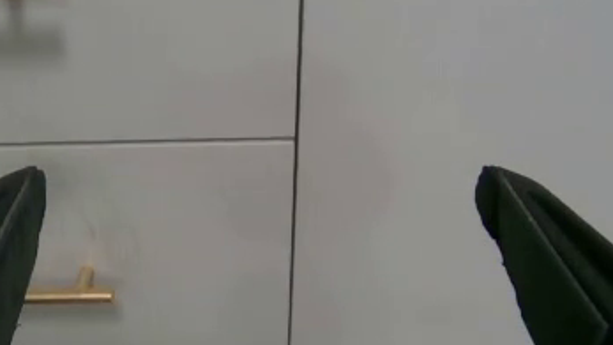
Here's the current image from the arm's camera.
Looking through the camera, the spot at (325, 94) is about 14.5 inches away.
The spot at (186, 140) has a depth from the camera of 15.0 inches.
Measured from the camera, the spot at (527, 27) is 14.1 inches away.
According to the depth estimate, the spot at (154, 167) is 15.2 inches from the camera.
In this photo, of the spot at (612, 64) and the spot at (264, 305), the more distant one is the spot at (264, 305).
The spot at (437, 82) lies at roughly 14.7 inches from the camera.
